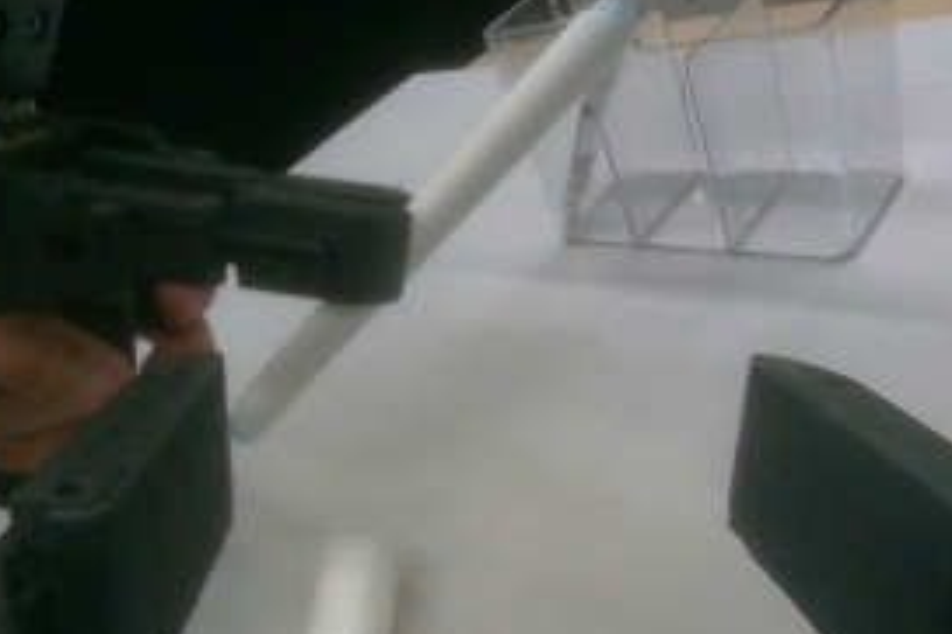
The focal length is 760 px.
Hey, how wide's the short white cap in inches? Answer in JSON.

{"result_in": 0.9}

Estimate depth: the short white cap. Answer in inches. Answer in JSON.

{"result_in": 8.6}

Work out how far the long white marker is from the camera's viewpoint. Answer in inches. Answer in JSON.

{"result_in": 6.9}

